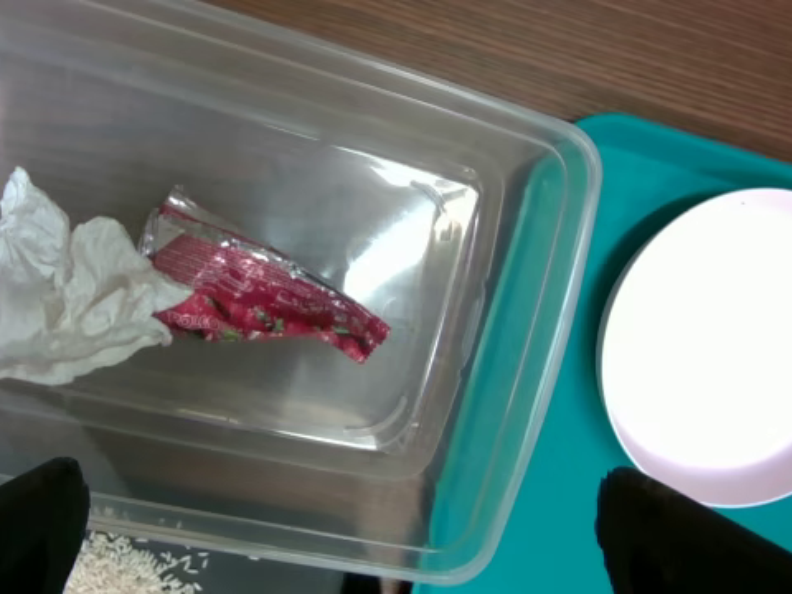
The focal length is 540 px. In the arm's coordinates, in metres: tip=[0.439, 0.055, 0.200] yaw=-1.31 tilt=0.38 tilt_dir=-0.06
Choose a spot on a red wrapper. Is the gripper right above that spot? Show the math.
Red wrapper: at (261, 299)
Spot straight below the gripper: (298, 334)
Gap right in the picture ≈ -0.018 m
Gap up in the picture ≈ 0.018 m
Picture right, in the arm's axes = (cos(yaw), sin(yaw)) = (cos(-1.31), sin(-1.31)) = (0.258, -0.966)
Picture up, in the arm's axes = (-sin(yaw), cos(yaw)) = (0.966, 0.258)
Move = gap right × picture right + gap up × picture up = -0.018 × (0.258, -0.966) + 0.018 × (0.966, 0.258) = (0.013, 0.022) m
Target = tip + move = (0.439, 0.055) + (0.013, 0.022) = (0.452, 0.077) m
Length of the move = √(0.013² + 0.022²) = 0.026 m
Lined up (within 0.02 m)? 0.026 ≥ 0.02, so no
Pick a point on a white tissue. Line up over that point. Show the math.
White tissue: at (84, 291)
Spot straight below the gripper: (298, 334)
Gap right in the picture ≈ -0.096 m
Gap up in the picture ≈ 0.023 m
Picture right, in the arm's axes = (cos(yaw), sin(yaw)) = (cos(-1.31), sin(-1.31)) = (0.258, -0.966)
Picture up, in the arm's axes = (-sin(yaw), cos(yaw)) = (0.966, 0.258)
Move = gap right × picture right + gap up × picture up = -0.096 × (0.258, -0.966) + 0.023 × (0.966, 0.258) = (-0.003, 0.099) m
Target = tip + move = (0.439, 0.055) + (-0.003, 0.099) = (0.436, 0.154) m
Length of the move = √((-0.003)² + 0.099²) = 0.099 m
Lined up before the move (within 0.02 m)? 0.099 ≥ 0.02, so no
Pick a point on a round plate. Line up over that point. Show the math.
Round plate: at (736, 324)
Spot straight below the gripper: (298, 334)
Gap right in the picture ≈ 0.263 m
Gap up in the picture ≈ -0.001 m
Picture right, in the arm's axes = (cos(yaw), sin(yaw)) = (cos(-1.31), sin(-1.31)) = (0.258, -0.966)
Picture up, in the arm's axes = (-sin(yaw), cos(yaw)) = (0.966, 0.258)
Move = gap right × picture right + gap up × picture up = 0.263 × (0.258, -0.966) + (-0.001) × (0.966, 0.258) = (0.067, -0.254) m
Target = tip + move = (0.439, 0.055) + (0.067, -0.254) = (0.506, -0.199) m
Length of the move = √(0.067² + (-0.254)²) = 0.263 m
Lined up before the move (within 0.02 m)? 0.263 ≥ 0.02, so no
